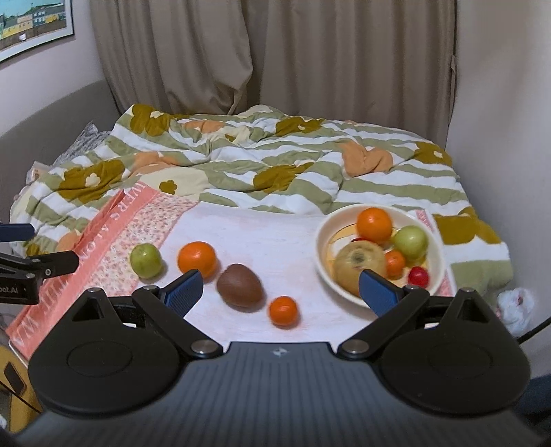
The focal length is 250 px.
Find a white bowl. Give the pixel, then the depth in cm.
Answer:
(322, 254), 36.1 cm

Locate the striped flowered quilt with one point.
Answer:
[276, 165]

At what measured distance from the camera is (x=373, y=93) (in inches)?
49.24

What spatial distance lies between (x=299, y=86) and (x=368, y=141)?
55.1 centimetres

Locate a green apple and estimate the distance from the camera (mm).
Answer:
[145,260], 332 mm

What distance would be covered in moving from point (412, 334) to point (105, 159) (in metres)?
1.281

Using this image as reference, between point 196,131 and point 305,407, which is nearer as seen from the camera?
point 305,407

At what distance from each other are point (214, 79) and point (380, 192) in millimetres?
1062

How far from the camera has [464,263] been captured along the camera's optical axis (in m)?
0.461

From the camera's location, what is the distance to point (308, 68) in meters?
1.246

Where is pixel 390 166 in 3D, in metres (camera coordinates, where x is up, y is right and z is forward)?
(0.169, 0.419, 0.893)

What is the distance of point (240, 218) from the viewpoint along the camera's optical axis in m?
0.458

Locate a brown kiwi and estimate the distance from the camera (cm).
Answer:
[240, 284], 30.5 cm

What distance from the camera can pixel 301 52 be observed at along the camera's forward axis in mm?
1187

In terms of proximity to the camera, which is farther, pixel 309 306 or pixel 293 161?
pixel 293 161

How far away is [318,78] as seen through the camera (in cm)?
126.5

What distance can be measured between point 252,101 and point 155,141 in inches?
24.97

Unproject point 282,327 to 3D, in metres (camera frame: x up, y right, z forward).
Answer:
(-0.142, 0.005, 0.294)

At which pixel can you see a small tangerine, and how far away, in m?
(283, 310), 0.283 m

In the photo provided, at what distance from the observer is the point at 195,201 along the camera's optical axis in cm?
53.7

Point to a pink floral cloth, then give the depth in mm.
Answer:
(114, 248), 401 mm

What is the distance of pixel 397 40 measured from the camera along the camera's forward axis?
100.6 centimetres

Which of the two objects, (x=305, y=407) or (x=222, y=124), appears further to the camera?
(x=222, y=124)
